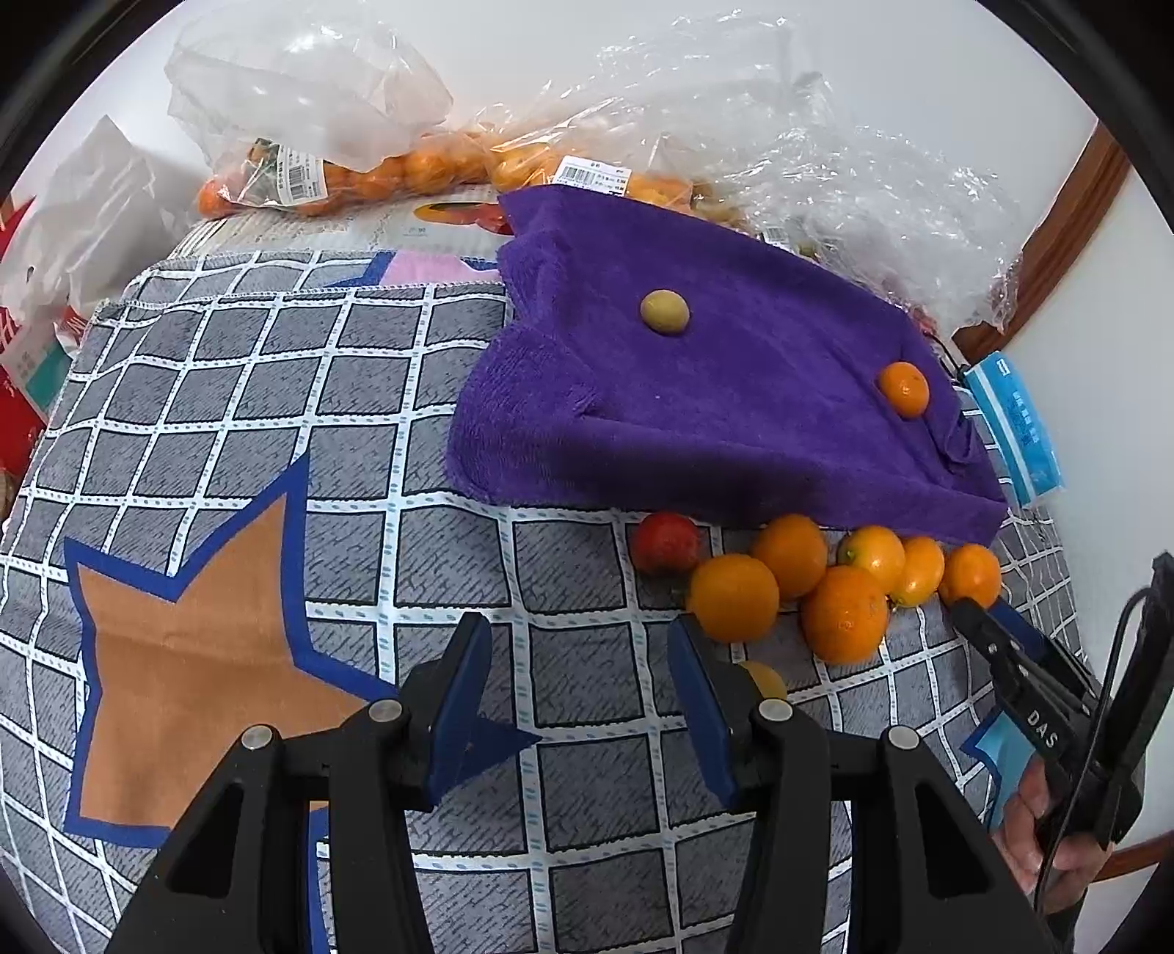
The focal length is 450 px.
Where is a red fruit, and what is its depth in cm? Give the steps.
Pixel: (666, 541)
Edges: (631, 543), (700, 543)
Apparent size = 700 − 631 = 69 px
Real size ≈ 2.4 cm
Depth = focal length × real size / apparent size = 450 × 2.4 / 69 = 15.7 cm
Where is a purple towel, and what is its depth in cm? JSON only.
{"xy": [748, 419], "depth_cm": 21.1}
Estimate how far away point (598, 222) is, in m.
0.238
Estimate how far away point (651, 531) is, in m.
0.151
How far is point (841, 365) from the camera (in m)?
0.269
